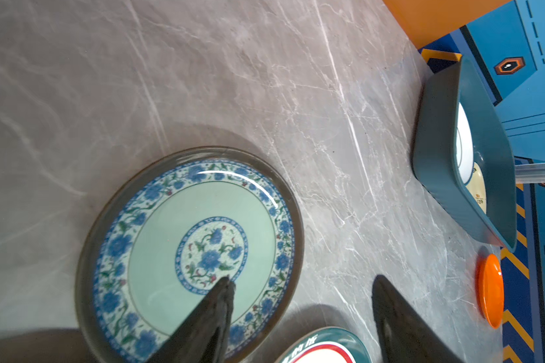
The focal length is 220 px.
Along the approach axis only, how far from the fingertips to the teal patterned plate at 200,242? In millimeters, please.

65

Test item: indicate whether the teal patterned plate at 200,242 is located left or right of the gripper.

left

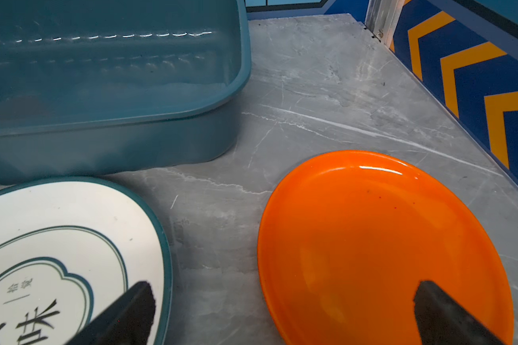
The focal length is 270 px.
Along the approach axis only, how far from the fingertips to the orange plate at 364,241? In millimeters, please.

73

Test item: indicate whether the orange plate at 364,241 is located left or right of the gripper.

right

